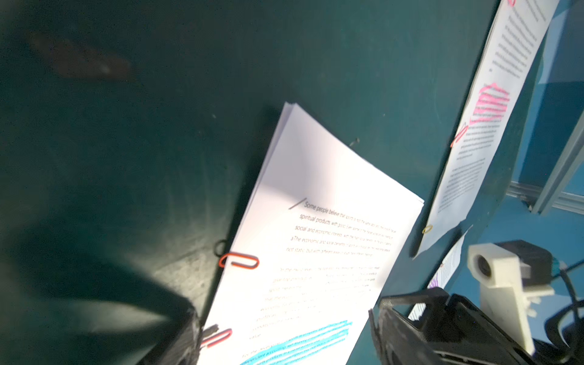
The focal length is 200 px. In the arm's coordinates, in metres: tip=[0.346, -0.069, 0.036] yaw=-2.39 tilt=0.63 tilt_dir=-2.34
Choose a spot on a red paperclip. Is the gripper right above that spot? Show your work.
Red paperclip: pixel (230, 254)
Spot straight below the gripper: (263, 281)
Offset right in the image ≈ -0.016 m
Offset up in the image ≈ 0.026 m
Image right, in the arm's axes = (cos(yaw), sin(yaw)) = (cos(-2.39), sin(-2.39)) = (-0.731, -0.683)
Image up, in the arm's axes = (-sin(yaw), cos(yaw)) = (0.683, -0.731)
Move = offset right × image right + offset up × image up = -0.016 × (-0.731, -0.683) + 0.026 × (0.683, -0.731) = (0.029, -0.008) m
Target = tip + move = (0.346, -0.069) + (0.029, -0.008) = (0.375, -0.077) m
Distance to move = √(0.029² + (-0.008)²) = 0.030 m
Lined up (within 0.02 m)? 0.030 ≥ 0.02, so no
